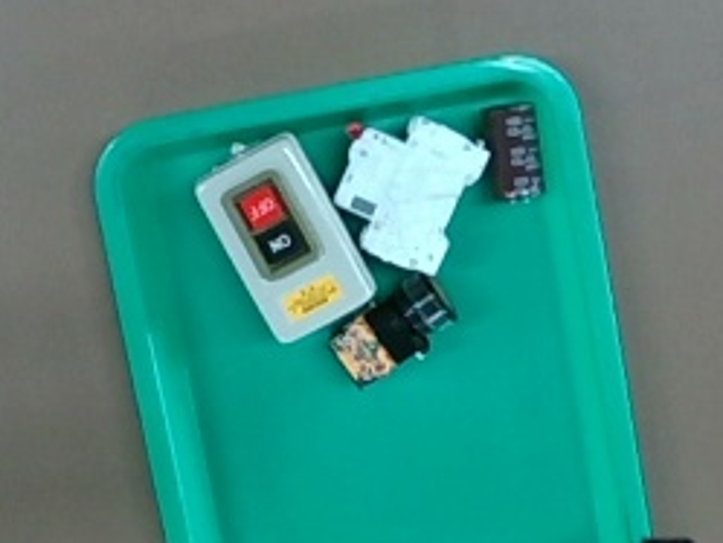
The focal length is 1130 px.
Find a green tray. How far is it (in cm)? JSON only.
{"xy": [442, 518], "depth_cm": 64.7}
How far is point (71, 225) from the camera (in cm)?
63.1
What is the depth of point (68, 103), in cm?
62.5
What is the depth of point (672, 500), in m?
0.652
